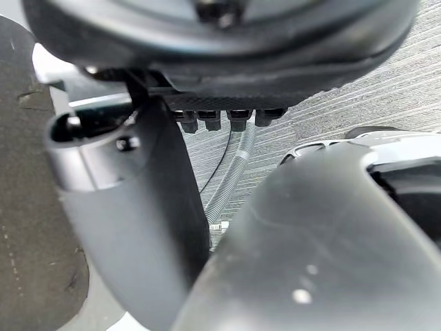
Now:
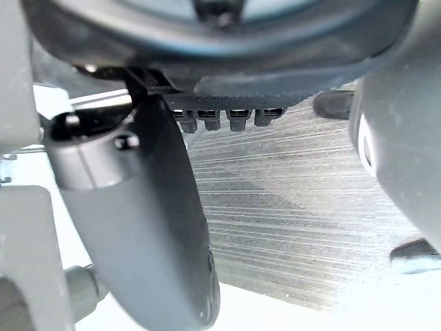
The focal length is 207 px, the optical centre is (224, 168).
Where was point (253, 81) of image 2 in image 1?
on the gripper
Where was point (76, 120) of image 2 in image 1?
on the gripper
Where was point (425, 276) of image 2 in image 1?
out of view
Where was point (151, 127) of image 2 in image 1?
on the gripper
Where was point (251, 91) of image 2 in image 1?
on the gripper
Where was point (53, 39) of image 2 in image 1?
on the gripper
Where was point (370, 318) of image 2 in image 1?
out of view
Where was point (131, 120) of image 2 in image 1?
on the gripper
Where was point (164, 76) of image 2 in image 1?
on the gripper
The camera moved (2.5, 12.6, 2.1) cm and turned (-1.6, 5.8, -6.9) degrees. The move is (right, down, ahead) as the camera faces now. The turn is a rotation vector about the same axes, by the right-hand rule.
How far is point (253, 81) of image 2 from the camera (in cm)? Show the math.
Match in image 1: it moves with the camera, so can't triangulate
Estimated depth ≈ 5.5 cm
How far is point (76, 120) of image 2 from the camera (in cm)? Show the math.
Match in image 1: it moves with the camera, so can't triangulate
Estimated depth ≈ 5.2 cm
